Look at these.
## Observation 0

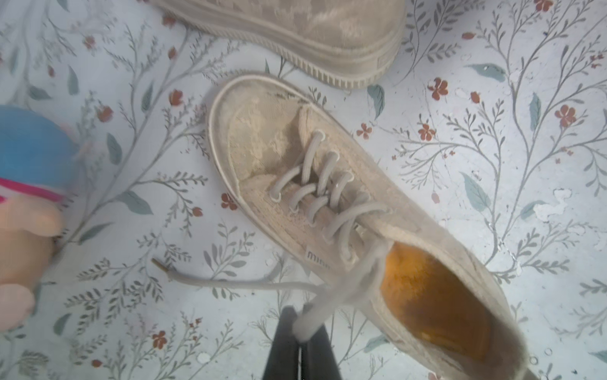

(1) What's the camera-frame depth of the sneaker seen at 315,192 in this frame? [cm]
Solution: 16.1 cm
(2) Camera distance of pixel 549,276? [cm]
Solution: 19.0 cm
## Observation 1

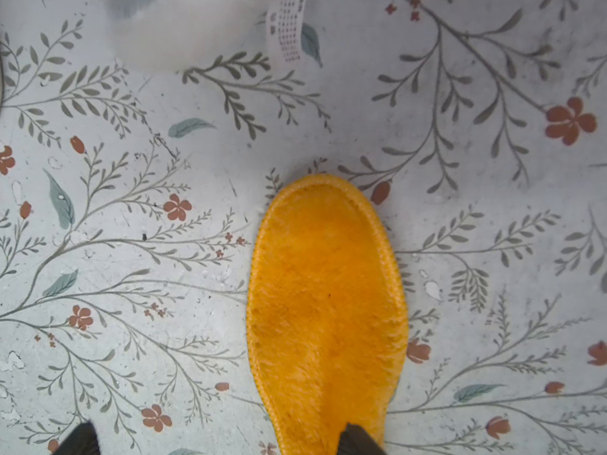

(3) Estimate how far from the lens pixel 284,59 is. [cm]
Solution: 15.1 cm
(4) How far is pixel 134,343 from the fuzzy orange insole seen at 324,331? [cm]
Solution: 11.1 cm
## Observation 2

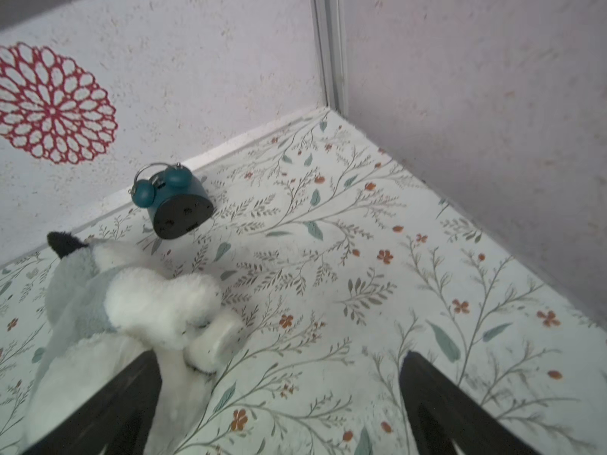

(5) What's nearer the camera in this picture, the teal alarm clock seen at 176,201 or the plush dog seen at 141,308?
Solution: the plush dog
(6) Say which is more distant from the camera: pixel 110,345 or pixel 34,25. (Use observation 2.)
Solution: pixel 34,25
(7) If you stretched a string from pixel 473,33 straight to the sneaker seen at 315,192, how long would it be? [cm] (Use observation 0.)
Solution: 17.8 cm
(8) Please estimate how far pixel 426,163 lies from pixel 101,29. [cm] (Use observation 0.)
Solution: 32.2 cm
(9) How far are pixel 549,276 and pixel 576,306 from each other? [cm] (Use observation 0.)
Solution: 2.5 cm
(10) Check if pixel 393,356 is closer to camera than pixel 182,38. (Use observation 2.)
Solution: yes
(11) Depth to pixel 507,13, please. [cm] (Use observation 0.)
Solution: 19.3 cm
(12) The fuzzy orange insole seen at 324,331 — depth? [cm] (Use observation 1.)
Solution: 18.5 cm
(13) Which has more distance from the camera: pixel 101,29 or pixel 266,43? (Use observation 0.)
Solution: pixel 101,29
